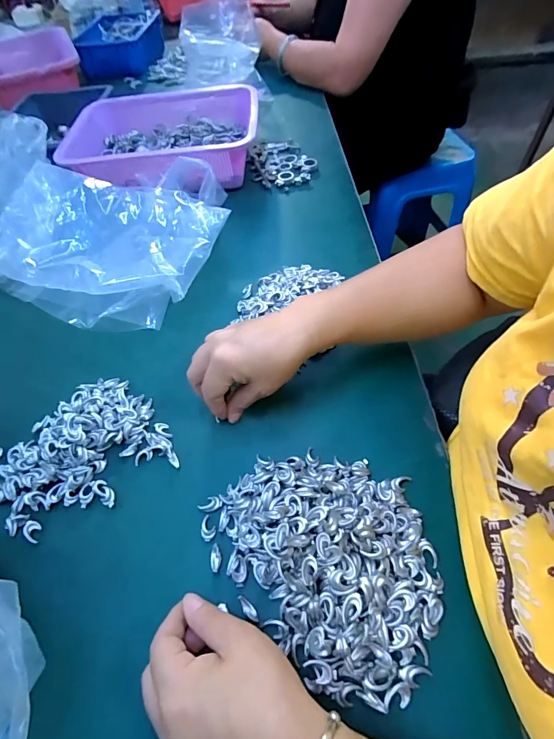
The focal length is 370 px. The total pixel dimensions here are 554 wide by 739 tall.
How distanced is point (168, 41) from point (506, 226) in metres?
1.164

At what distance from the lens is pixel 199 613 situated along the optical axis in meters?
0.247

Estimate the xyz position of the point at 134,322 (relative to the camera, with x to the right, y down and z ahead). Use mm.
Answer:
(-173, -57, 444)

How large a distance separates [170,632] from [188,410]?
0.607 ft

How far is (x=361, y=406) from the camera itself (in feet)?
1.189

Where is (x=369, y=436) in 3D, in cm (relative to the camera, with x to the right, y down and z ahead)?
(8.6, 6.3, 34.4)

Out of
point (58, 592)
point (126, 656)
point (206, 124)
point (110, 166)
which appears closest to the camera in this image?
point (126, 656)

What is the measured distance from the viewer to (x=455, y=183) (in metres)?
1.080

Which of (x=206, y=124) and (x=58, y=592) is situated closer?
(x=58, y=592)

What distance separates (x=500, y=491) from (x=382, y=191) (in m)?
1.090

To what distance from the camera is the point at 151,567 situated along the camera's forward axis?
0.290 m

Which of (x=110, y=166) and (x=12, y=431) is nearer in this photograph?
(x=12, y=431)

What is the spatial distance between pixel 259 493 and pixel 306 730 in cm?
14.5

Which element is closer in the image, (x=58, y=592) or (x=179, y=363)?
(x=58, y=592)

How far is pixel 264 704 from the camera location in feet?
0.626

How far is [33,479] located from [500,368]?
0.383 m

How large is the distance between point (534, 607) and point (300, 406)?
0.739ft

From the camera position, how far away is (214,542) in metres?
0.298

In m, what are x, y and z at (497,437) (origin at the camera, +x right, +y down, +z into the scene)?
(0.128, 0.040, 0.216)

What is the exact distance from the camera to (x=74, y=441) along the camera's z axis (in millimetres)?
339

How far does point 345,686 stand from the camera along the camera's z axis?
24.1 centimetres

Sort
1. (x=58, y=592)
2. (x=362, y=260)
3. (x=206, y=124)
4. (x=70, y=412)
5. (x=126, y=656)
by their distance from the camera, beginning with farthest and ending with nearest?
(x=206, y=124) → (x=362, y=260) → (x=70, y=412) → (x=58, y=592) → (x=126, y=656)

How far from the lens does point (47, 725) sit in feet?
0.776
